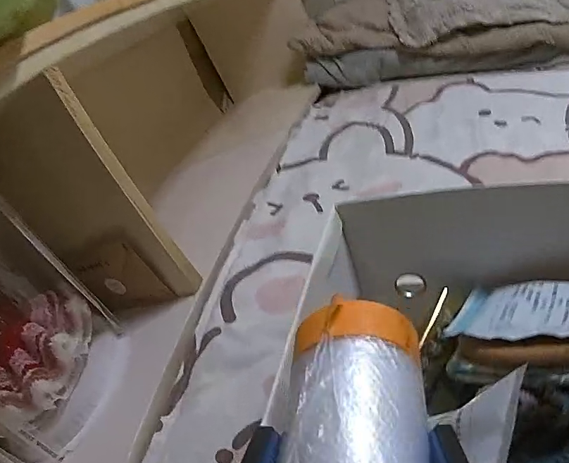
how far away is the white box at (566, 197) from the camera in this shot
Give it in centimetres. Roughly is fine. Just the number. 20
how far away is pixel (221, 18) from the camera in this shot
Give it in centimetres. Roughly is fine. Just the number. 90
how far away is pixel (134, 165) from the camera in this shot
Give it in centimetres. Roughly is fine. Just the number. 72
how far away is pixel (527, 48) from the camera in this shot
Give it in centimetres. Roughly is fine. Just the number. 66
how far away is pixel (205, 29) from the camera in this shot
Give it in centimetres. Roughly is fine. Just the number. 93
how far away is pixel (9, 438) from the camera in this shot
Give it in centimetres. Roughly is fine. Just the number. 28
